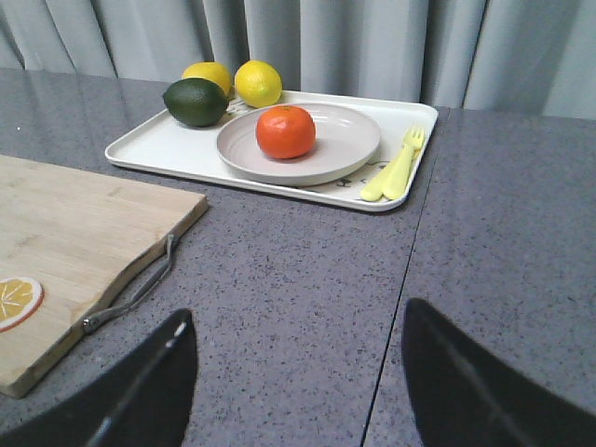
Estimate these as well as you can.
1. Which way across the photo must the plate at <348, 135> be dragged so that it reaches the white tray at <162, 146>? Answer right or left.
left
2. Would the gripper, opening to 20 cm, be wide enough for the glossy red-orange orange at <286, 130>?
Yes
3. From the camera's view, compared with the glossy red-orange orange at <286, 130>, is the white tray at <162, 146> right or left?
left
